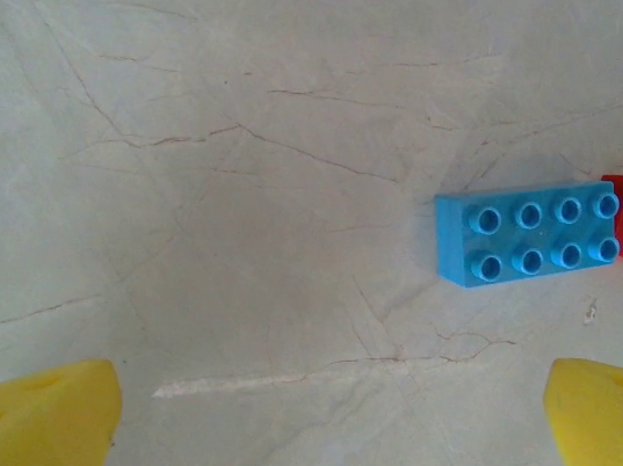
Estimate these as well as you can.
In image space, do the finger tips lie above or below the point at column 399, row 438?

The finger tips appear above the point at column 399, row 438 in the picture.

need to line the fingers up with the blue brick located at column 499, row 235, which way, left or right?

My answer: right.

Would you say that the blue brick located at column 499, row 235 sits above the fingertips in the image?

Yes.

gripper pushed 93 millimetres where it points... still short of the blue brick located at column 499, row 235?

no

